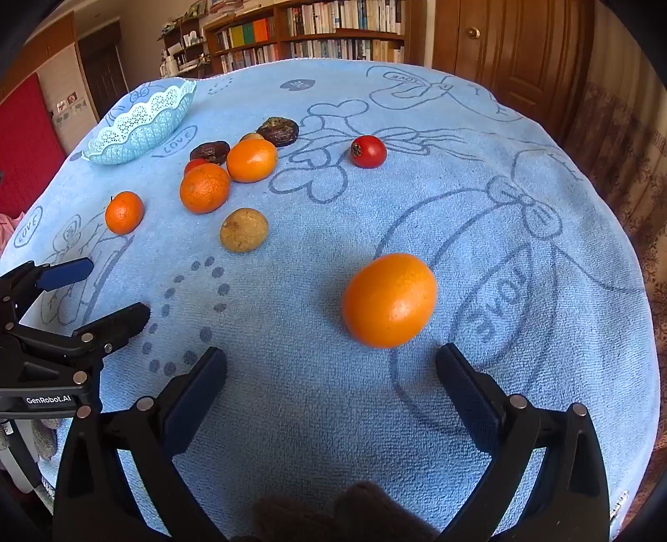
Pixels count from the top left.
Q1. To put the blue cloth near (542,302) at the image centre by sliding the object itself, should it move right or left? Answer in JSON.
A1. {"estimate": "left"}

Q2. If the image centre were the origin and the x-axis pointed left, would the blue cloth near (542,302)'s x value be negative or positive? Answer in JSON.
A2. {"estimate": "negative"}

